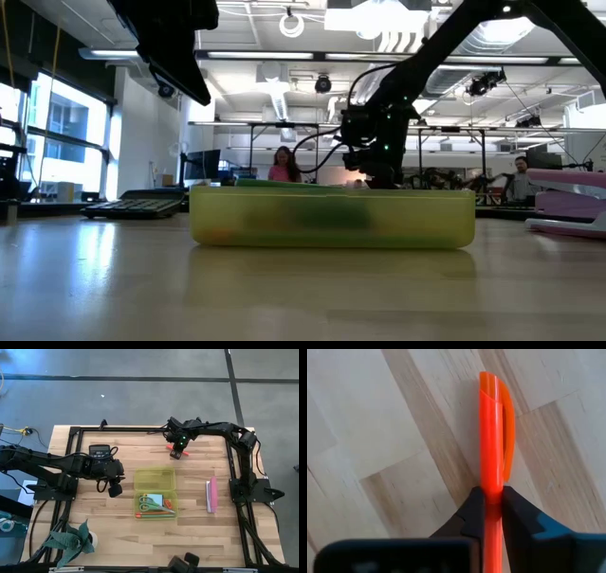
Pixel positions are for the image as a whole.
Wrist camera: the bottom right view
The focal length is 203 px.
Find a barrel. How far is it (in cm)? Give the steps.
Location: (492, 489)
Endpoints: (481, 472), (503, 472)
Apparent size = 503 - 481 = 22 px
Real size ≈ 1.0 cm
Depth = focal length * real size / apparent size = 203 * 1.0 / 22 = 9.2 cm
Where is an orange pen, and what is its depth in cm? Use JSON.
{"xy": [492, 430], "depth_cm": 8.9}
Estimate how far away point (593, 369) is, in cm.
9.0
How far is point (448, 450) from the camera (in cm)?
9.9
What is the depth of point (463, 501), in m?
0.10
